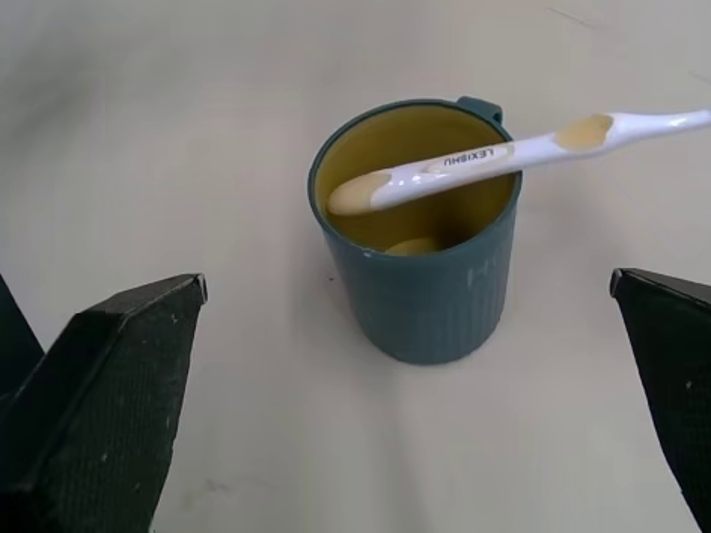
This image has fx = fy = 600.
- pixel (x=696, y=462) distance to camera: 78 millimetres.
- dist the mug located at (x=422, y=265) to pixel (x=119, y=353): 142 millimetres.
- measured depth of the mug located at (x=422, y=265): 204 millimetres.
